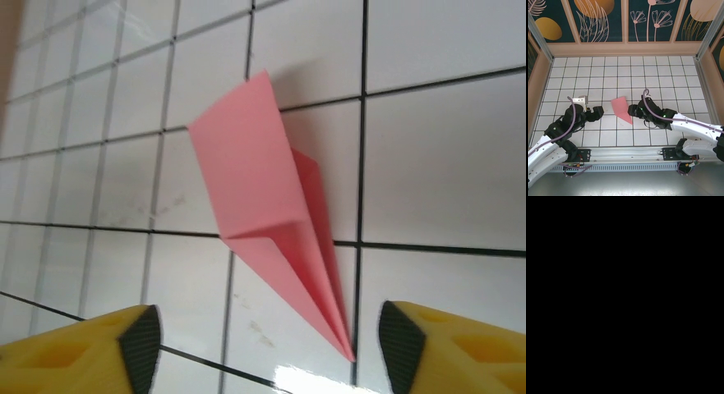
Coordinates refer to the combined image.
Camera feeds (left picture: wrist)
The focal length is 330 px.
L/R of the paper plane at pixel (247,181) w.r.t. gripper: left
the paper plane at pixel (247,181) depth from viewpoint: 23 cm
